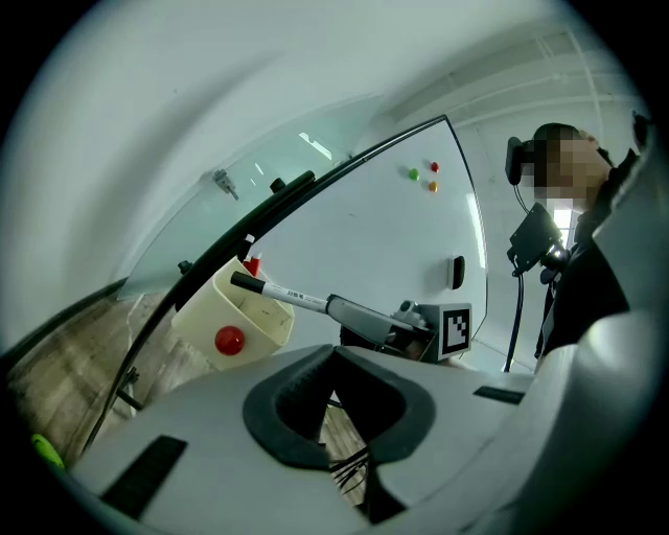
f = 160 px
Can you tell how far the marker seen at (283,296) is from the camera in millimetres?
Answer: Roughly 168 mm from the viewpoint.
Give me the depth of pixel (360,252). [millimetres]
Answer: I'd say 309 mm.
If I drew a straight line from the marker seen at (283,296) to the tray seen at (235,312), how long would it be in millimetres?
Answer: approx 54 mm
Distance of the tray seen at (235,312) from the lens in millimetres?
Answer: 145 mm or so.
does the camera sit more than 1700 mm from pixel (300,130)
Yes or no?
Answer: No
